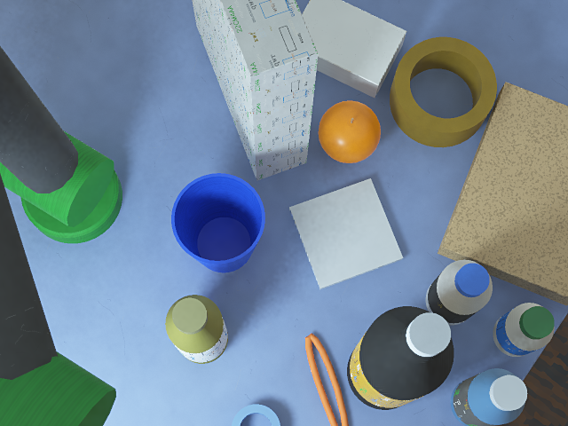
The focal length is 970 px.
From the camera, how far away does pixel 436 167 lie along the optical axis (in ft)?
3.413

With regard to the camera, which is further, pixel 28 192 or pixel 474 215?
pixel 474 215

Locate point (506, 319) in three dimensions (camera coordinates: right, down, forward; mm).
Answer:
(217, 104, 944)

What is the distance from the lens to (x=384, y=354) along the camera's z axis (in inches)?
30.42

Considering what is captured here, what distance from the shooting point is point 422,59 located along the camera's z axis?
3.376ft

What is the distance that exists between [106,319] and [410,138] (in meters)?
0.373

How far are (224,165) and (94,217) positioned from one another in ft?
0.488

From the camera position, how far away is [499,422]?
0.868 meters

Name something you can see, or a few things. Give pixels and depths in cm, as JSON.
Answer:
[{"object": "cup", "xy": [218, 221], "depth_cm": 101.9}, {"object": "box", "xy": [352, 43], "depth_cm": 103.4}, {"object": "tile", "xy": [345, 233], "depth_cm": 101.3}, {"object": "bottle", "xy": [489, 398], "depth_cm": 85.0}]

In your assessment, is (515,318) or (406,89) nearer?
(515,318)

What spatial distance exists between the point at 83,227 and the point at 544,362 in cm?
90.6

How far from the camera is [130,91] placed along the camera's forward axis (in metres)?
1.058

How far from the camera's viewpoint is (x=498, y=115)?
1020 millimetres

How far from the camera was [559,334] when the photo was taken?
160.3 centimetres

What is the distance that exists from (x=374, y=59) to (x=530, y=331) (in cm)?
33.1

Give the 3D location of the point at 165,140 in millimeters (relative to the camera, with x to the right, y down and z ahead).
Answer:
(-127, -78, 1045)

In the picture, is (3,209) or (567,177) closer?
(3,209)

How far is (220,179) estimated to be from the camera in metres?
0.928
